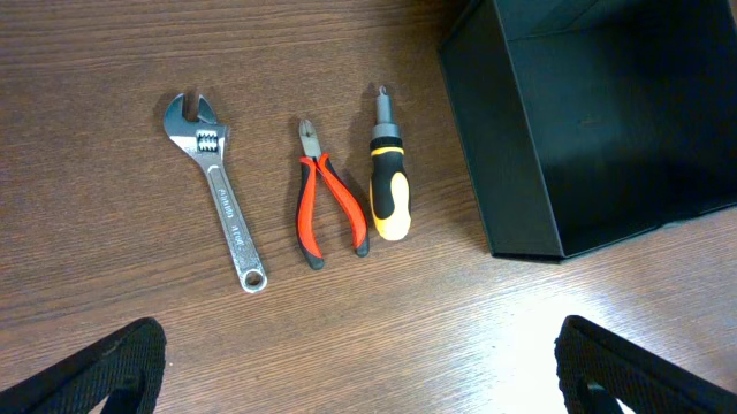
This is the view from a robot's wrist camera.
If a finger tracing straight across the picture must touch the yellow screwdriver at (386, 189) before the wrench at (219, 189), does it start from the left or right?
right

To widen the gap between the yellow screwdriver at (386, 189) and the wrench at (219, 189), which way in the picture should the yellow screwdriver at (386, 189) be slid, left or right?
right

